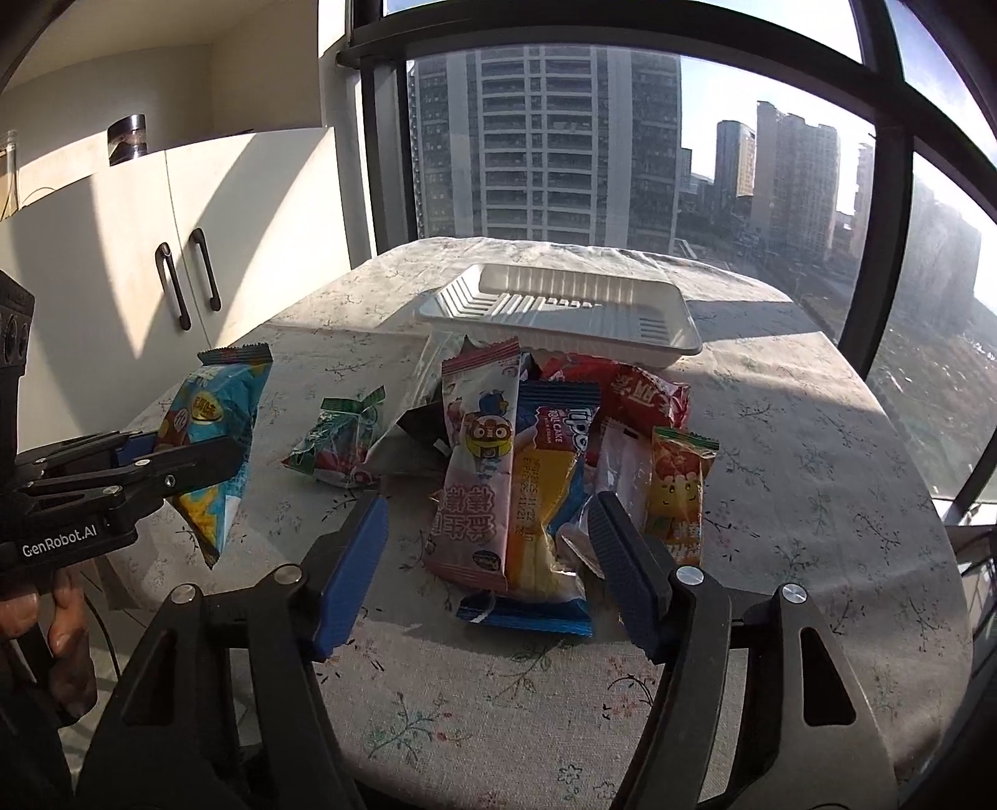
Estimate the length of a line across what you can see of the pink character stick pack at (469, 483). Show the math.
Actual span ~ 11.6 cm
Edges: (464, 586), (477, 352)
Span in the image = sqrt((477 - 464)**2 + (586 - 352)**2) = 234 px
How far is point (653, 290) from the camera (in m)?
0.45
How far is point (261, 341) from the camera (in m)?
0.42
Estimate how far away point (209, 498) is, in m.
0.13
